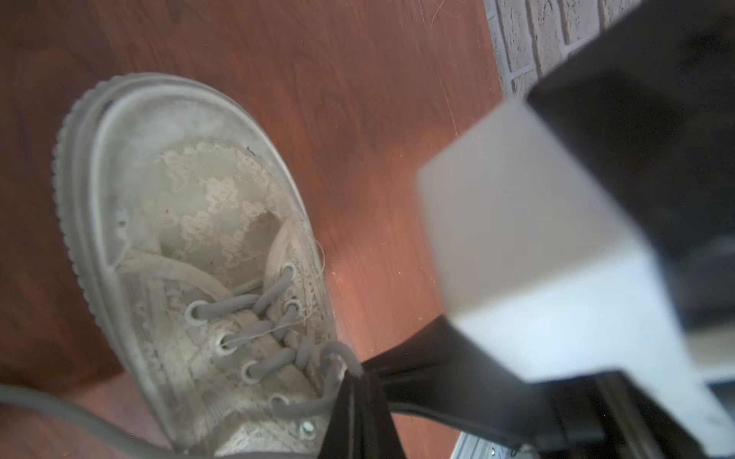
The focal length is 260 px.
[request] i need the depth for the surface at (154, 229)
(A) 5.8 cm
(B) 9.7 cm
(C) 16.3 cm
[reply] B
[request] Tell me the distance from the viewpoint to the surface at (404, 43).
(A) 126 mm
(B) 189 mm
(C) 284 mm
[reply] C
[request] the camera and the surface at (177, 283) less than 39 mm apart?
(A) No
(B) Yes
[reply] A
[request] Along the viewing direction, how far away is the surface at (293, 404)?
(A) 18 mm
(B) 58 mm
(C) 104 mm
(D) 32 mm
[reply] C
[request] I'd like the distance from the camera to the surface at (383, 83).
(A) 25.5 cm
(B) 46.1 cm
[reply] A
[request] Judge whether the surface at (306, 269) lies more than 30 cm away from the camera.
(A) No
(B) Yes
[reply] A
